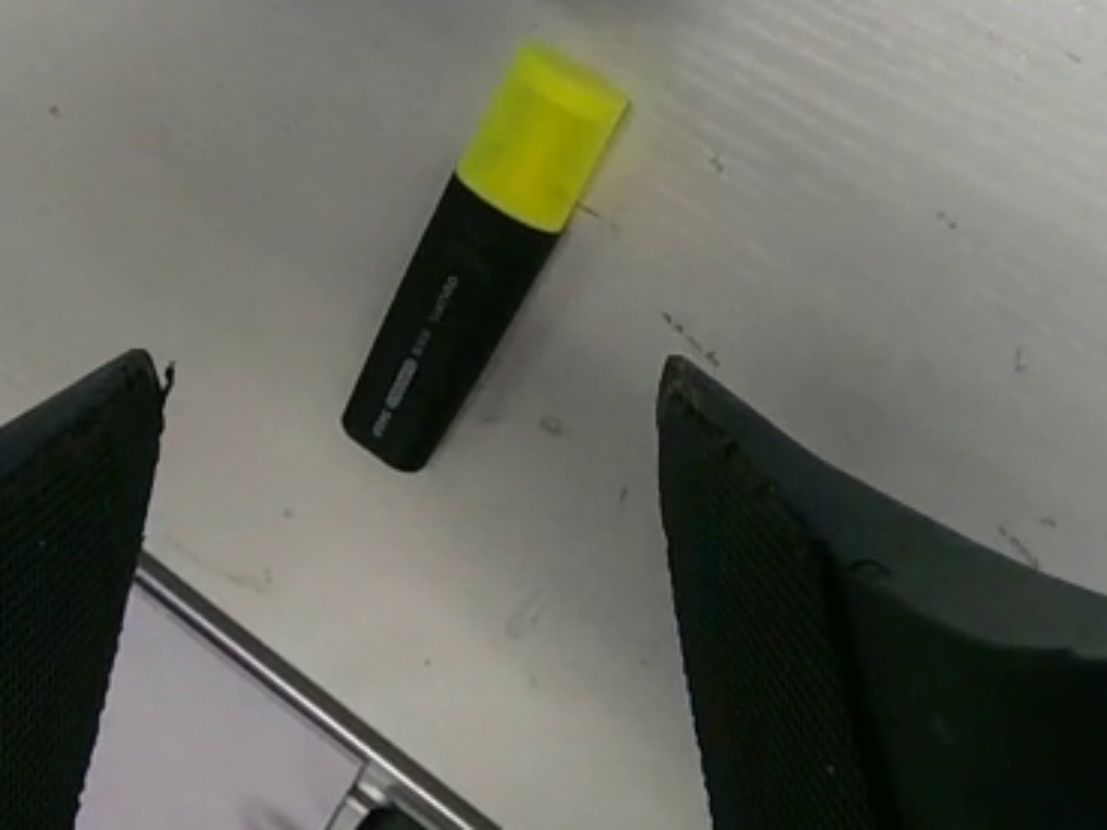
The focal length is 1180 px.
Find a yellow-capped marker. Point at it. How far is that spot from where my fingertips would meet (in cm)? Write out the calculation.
Where the fingertips would meet: at (405, 378), depth ≈ 14.9 cm
Yellow-capped marker: at (524, 175), depth ≈ 24.8 cm
Ahead = object depth − fingertip depth = 24.8 − 14.9 = 9.9 cm
Right of the fingertips ≈ 2.1 cm
Down from the fingertips ≈ -3.1 cm
Distance = √(ahead² + right² + down²) = √(9.9² + 2.1² + (-3.1)²) = 10.6 cm
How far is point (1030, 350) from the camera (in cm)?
22.9
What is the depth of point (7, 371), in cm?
34.5
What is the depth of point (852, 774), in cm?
7.6
